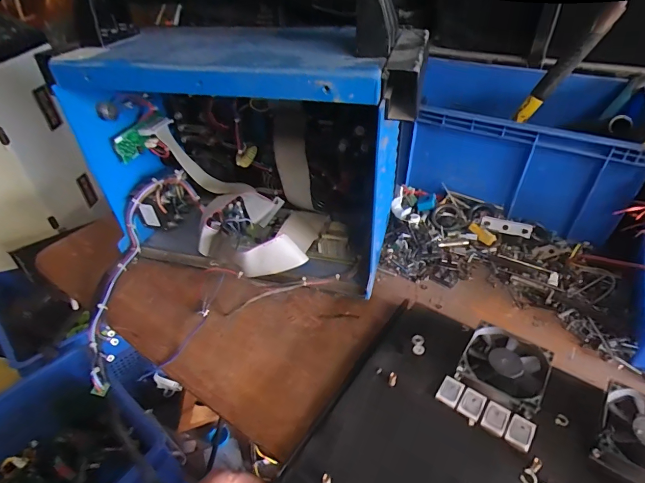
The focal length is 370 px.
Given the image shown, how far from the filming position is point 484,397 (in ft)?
1.273

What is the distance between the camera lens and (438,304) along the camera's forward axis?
522 mm

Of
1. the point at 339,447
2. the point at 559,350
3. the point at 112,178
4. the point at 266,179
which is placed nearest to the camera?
the point at 339,447

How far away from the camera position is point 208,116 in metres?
0.552

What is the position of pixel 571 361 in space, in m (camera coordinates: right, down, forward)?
(0.296, 0.143, 0.443)

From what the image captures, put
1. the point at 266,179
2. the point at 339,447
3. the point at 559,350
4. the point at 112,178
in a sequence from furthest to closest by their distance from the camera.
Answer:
the point at 266,179, the point at 112,178, the point at 559,350, the point at 339,447

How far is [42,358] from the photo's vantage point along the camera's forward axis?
878 millimetres

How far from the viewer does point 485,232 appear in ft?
1.914

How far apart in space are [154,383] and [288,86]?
3.495 feet

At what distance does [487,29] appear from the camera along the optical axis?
87.2cm

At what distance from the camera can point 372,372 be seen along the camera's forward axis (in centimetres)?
41.9

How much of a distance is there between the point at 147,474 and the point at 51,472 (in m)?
0.269

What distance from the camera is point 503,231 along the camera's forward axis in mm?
579

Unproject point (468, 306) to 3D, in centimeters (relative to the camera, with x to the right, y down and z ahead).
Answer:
(20.3, 9.1, 52.0)

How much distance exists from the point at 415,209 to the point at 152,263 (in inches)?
17.00

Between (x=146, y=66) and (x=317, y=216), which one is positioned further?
(x=317, y=216)

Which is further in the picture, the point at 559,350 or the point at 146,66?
the point at 559,350

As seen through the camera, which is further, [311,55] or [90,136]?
[90,136]

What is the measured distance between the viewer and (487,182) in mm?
609

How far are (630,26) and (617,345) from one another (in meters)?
0.663

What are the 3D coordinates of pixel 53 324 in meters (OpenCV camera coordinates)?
(-0.844, 0.260, 1.170)

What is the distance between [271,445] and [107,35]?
1.712ft

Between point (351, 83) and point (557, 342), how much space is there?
1.313 ft
